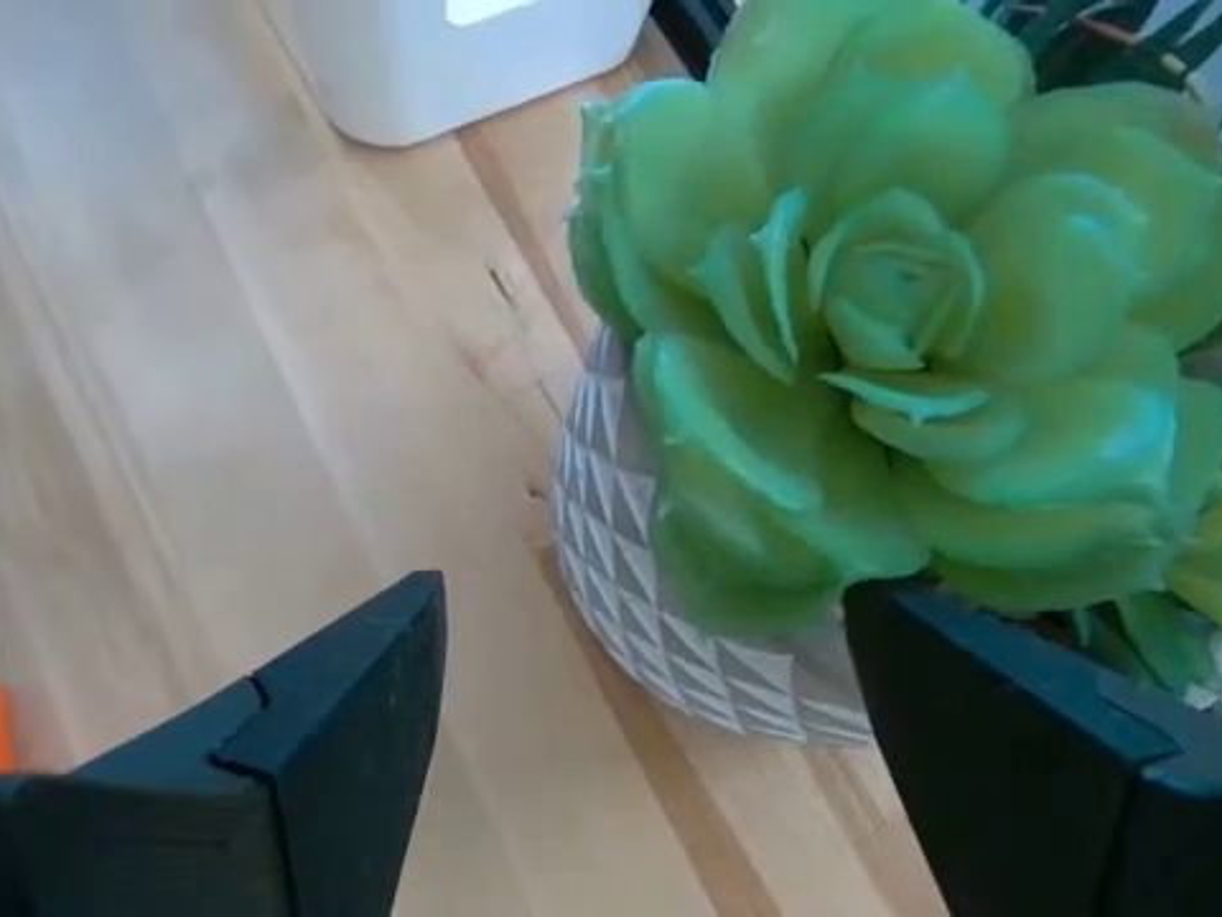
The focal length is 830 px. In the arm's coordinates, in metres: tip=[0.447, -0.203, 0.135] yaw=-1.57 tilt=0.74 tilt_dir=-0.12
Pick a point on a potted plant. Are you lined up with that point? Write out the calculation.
Potted plant: pixel (897, 383)
Spot straight below the gripper: (559, 700)
Gap right in the picture ≈ 0.031 m
Gap up in the picture ≈ 0.027 m
Picture right, in the arm's axes = (cos(yaw), sin(yaw)) = (cos(-1.57), sin(-1.57)) = (0.001, -1.000)
Picture up, in the arm's axes = (-sin(yaw), cos(yaw)) = (1.000, 0.001)
Move = gap right × picture right + gap up × picture up = 0.031 × (0.001, -1.000) + 0.027 × (1.000, 0.001) = (0.027, -0.031) m
Target = tip + move = (0.447, -0.203) + (0.027, -0.031) = (0.474, -0.234) m
Length of the move = √(0.027² + (-0.031)²) = 0.041 m
Lined up (within 0.02 m)? 0.041 ≥ 0.02, so no
